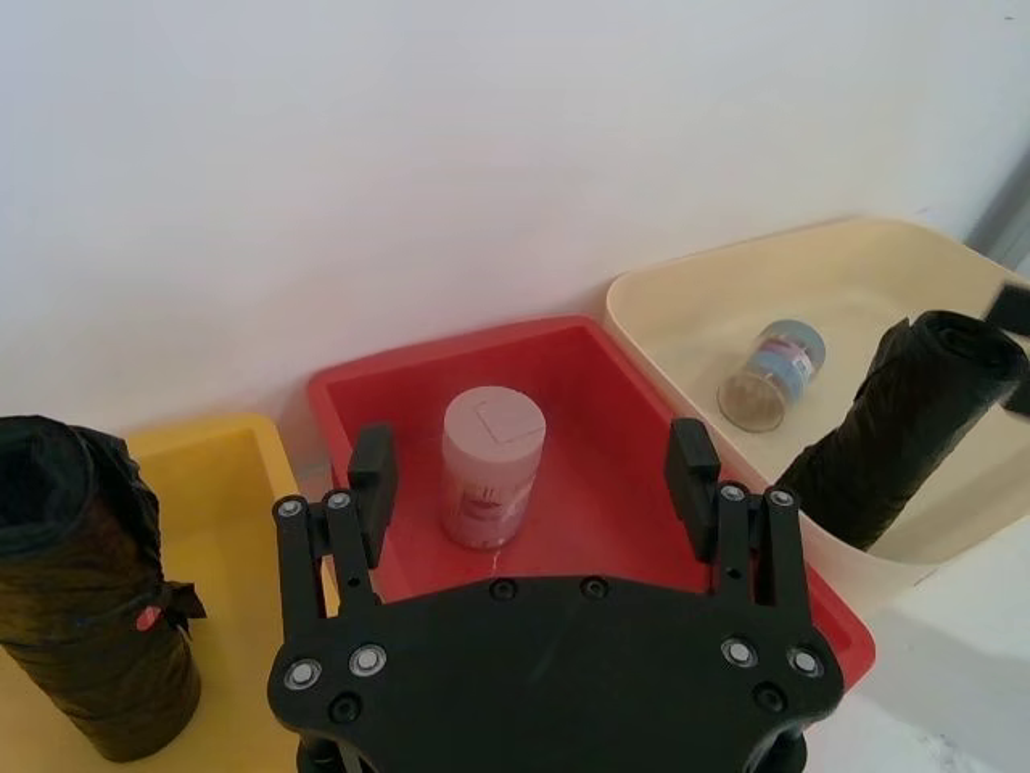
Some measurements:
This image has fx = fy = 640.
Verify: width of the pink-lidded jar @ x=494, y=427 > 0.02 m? Yes
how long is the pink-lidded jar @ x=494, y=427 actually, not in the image 0.088 m
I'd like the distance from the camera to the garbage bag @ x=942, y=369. 0.261 m
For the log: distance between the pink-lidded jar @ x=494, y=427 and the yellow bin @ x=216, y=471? 0.139 m
